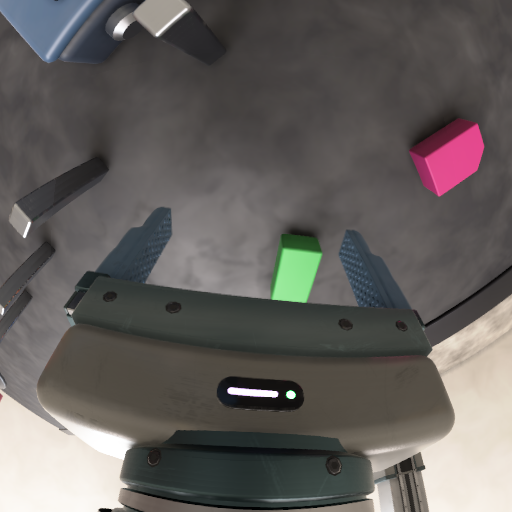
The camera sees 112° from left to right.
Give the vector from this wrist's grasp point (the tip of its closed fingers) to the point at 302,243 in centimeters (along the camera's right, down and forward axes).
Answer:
(3.3, 0.6, 2.7)

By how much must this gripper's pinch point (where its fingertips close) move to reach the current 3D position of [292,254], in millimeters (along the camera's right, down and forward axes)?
(25, 15, 21)

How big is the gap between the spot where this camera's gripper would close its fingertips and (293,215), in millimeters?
42

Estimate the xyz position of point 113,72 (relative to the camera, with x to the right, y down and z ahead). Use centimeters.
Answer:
(-9.9, -12.7, 13.0)

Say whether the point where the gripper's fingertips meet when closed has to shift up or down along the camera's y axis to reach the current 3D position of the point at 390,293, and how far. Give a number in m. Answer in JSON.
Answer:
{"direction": "down", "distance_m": 0.033}

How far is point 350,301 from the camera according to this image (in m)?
0.24

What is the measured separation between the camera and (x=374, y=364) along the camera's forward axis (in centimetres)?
6.0

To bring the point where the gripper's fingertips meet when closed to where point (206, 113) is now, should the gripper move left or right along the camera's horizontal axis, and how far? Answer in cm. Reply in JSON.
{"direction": "left", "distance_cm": 3.4}

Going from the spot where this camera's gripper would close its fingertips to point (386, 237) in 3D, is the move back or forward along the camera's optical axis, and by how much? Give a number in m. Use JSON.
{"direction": "forward", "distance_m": 0.036}

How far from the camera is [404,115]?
14.4 centimetres

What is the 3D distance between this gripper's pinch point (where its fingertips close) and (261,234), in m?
0.04

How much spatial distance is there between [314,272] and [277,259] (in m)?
0.03

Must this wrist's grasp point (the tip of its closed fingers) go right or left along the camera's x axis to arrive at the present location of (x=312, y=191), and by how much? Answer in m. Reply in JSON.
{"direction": "right", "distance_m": 0.039}

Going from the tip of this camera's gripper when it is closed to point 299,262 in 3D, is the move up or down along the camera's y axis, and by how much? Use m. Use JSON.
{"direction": "down", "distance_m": 0.020}

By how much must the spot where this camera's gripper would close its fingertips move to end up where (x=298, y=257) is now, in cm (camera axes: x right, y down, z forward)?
(2.9, 1.7, 2.3)

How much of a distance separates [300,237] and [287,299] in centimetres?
5.2

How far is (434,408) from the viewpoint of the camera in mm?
48

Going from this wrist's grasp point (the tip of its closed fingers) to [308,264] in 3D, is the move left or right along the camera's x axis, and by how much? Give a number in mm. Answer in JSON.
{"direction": "right", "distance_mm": 37}

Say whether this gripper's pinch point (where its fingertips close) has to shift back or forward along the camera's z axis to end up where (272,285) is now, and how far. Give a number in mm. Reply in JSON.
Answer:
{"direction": "forward", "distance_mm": 50}
